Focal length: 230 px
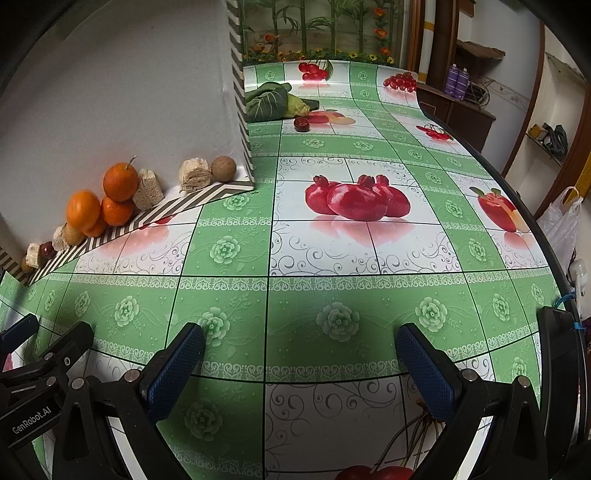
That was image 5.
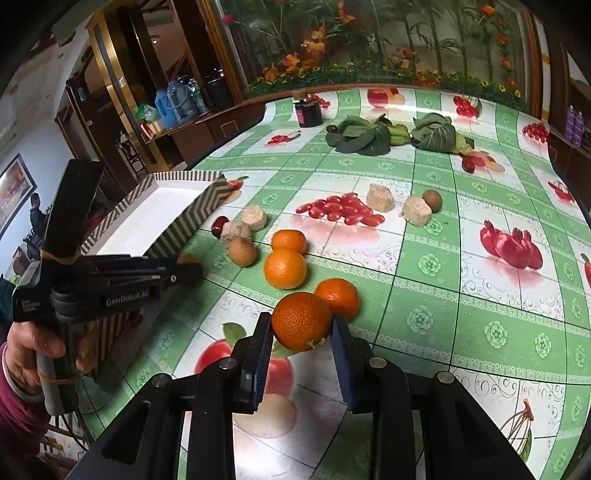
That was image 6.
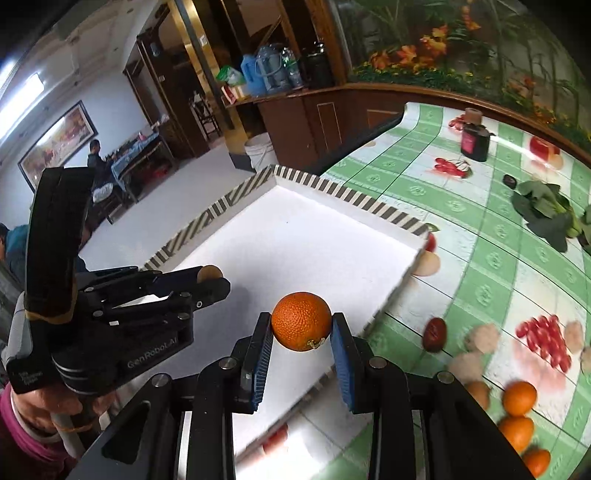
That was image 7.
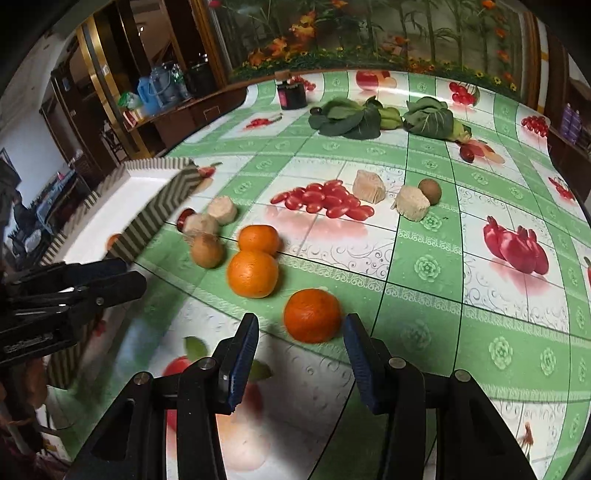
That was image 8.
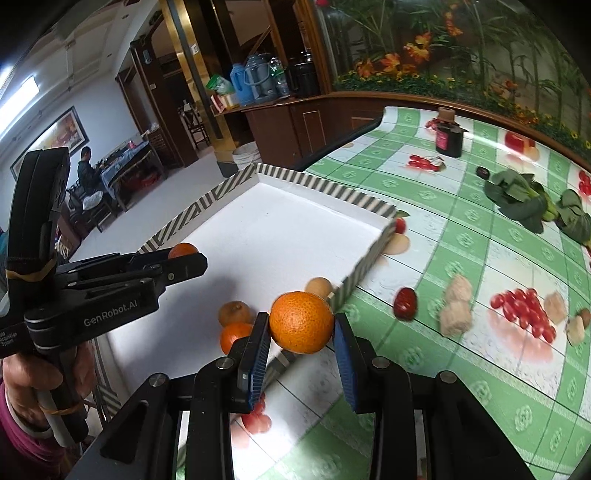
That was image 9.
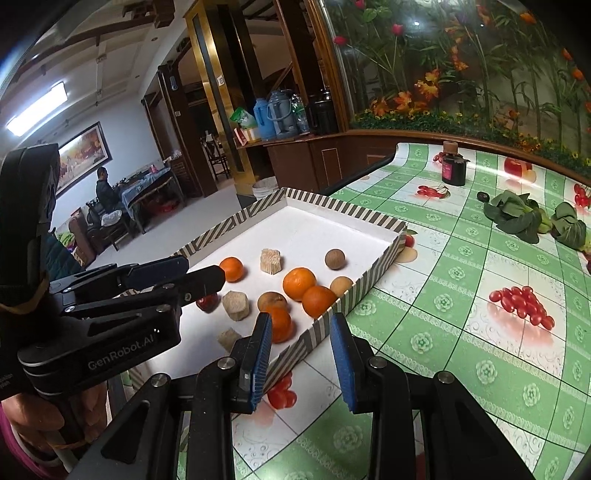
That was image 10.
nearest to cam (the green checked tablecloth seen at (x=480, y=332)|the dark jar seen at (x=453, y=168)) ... the green checked tablecloth
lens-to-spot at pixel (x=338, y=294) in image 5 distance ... 0.127 m
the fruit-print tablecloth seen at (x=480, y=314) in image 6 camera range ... 0.132 m
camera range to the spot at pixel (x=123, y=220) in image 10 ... 2.921 m
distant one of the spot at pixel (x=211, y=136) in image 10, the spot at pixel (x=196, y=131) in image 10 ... the spot at pixel (x=211, y=136) in image 10
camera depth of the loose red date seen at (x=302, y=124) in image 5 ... 0.247 m
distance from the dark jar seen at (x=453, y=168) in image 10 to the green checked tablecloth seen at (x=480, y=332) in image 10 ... 0.365 m
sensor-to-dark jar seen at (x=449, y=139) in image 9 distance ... 0.302 m
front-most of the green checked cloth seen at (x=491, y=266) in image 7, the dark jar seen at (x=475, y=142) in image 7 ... the green checked cloth
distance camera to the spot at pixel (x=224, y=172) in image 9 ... 2.240 m
